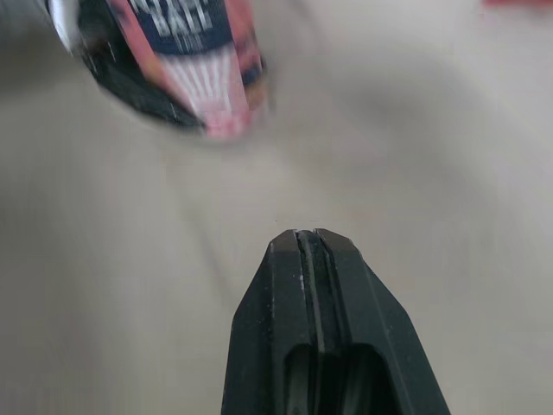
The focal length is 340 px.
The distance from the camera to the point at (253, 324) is 6.3 cm.
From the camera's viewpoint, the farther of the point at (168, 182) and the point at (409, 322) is the point at (168, 182).
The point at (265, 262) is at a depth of 7.5 cm.
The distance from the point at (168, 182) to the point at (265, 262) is 14.4 cm.
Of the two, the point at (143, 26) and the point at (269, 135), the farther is the point at (269, 135).
